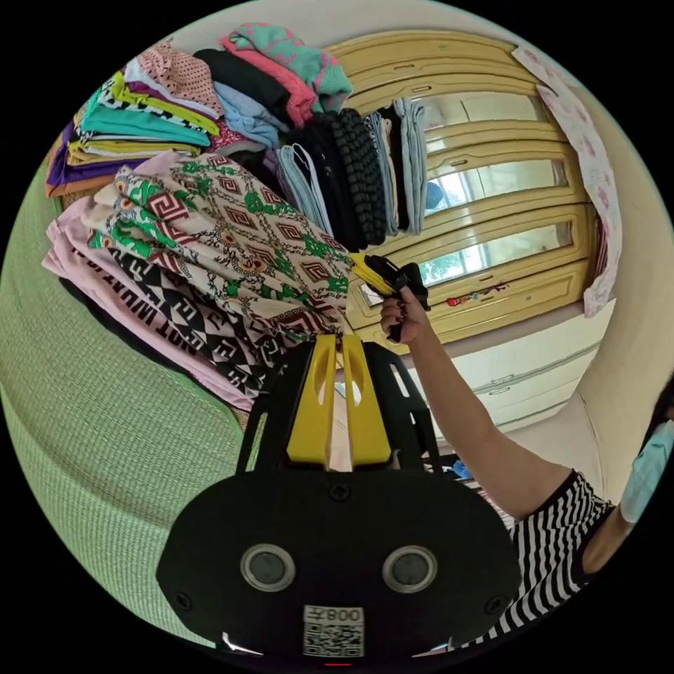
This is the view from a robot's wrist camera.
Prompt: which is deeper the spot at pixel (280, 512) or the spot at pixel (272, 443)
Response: the spot at pixel (272, 443)

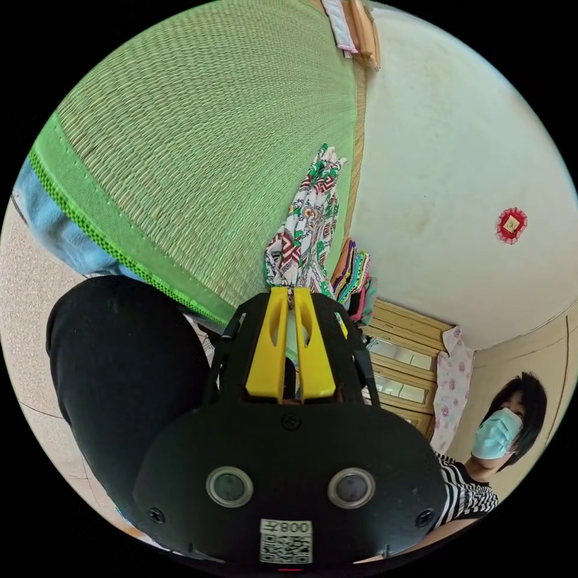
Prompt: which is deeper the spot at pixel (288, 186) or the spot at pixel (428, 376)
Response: the spot at pixel (428, 376)

